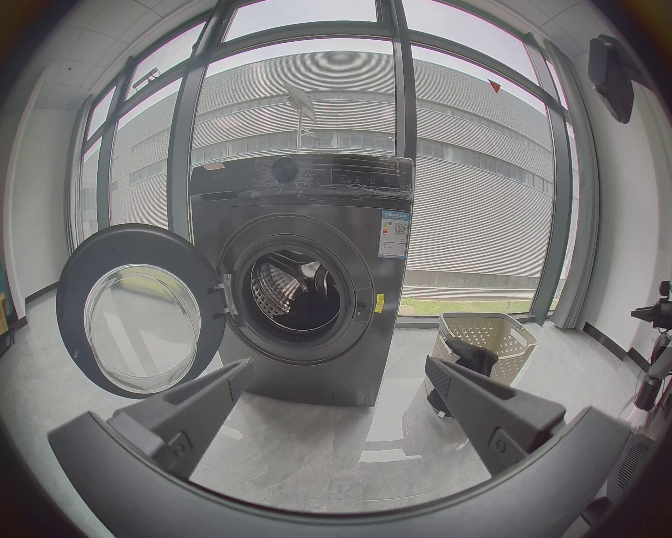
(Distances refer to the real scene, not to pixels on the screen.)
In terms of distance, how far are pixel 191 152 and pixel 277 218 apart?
1283mm

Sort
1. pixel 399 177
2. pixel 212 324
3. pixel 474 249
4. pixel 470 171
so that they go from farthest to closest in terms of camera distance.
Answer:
pixel 474 249 → pixel 470 171 → pixel 212 324 → pixel 399 177

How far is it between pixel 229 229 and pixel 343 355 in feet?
1.586

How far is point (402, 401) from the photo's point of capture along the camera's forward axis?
2.074 ft

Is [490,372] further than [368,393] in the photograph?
No

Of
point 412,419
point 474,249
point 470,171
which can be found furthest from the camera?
point 474,249

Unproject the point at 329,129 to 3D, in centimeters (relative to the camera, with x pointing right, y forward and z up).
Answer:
(-3.4, 90.6, 81.4)

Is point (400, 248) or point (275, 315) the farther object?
point (275, 315)

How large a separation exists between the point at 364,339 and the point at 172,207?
1.418m

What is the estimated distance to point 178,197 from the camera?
38.44 inches

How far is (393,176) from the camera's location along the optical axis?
376 mm

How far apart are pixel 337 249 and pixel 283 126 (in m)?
1.007

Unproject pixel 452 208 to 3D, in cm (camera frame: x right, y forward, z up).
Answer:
(70.1, 94.8, 36.2)

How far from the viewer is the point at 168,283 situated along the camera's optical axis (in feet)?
1.078

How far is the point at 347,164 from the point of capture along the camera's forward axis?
377 mm

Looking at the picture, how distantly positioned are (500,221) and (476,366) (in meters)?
1.082

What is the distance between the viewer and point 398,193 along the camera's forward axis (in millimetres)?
380

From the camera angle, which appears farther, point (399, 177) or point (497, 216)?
point (497, 216)

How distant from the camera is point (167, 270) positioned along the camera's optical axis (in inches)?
13.11

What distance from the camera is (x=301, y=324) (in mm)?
634

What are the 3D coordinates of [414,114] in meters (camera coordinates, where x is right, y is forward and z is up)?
(0.424, 0.740, 0.829)

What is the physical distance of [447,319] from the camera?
670 millimetres

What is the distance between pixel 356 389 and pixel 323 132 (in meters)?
1.279
